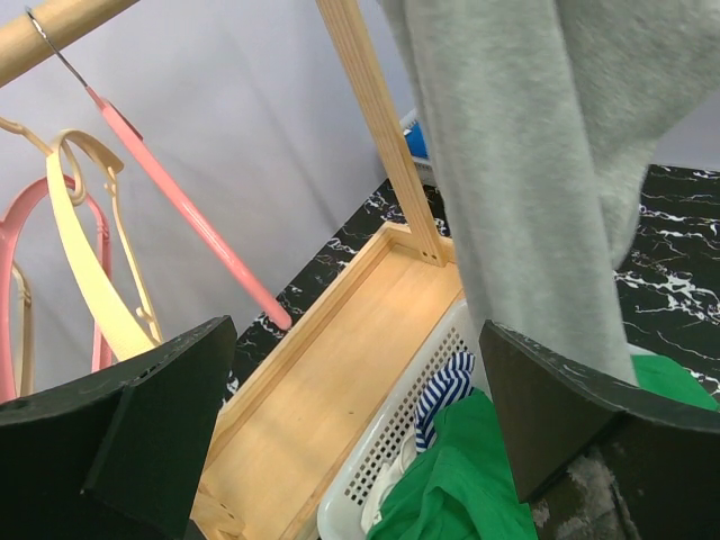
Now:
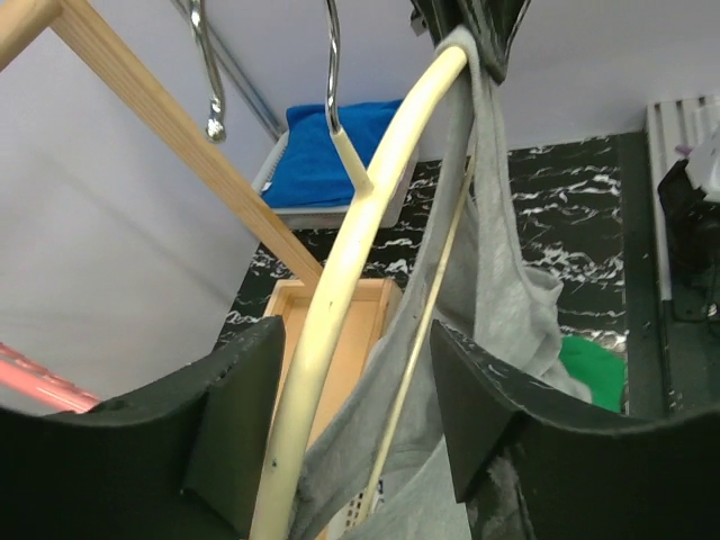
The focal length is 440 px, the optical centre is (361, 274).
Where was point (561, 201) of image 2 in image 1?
[709, 233]
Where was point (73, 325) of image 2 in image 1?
[206, 195]
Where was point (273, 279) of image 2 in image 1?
[382, 221]
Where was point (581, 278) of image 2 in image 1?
[700, 315]
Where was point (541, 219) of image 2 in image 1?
[677, 245]
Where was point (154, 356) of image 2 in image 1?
[258, 249]
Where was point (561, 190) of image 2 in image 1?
[714, 222]
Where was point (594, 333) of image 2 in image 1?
[693, 373]
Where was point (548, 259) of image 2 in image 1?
[669, 285]
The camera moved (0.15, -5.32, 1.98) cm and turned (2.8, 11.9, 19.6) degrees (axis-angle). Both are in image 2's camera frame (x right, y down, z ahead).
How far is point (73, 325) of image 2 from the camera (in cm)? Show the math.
In image 1: (206, 195)
Lens distortion: small
Corrected for the turn = (206, 195) rotated by (-2.8, -11.9, -19.6) degrees = (80, 288)
Shift in y = 288 − 325 = -37 px
Pixels from centre = 288 − 274 = 14 px
Depth = (focal length × move down − pixels from centre × move ahead) / shift = (440 × (-5.32) − 14 × 1.98) / (-37) = (-2340.8 − 27.72) / (-37) = -2368.52 / (-37) = 64.0 cm
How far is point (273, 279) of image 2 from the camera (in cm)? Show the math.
In image 1: (382, 221)
Lens distortion: small
Corrected for the turn = (382, 221) rotated by (-2.8, -11.9, -19.6) degrees = (276, 253)
Shift in y = 253 − 279 = -26 px
Pixels from centre = 253 − 274 = -21 px
Depth = (focal length × move down − pixels from centre × move ahead) / shift = (440 × (-5.32) − (-21) × 1.98) / (-26) = (-2340.8 − (-41.58)) / (-26) = -2299.22 / (-26) = 88.4 cm
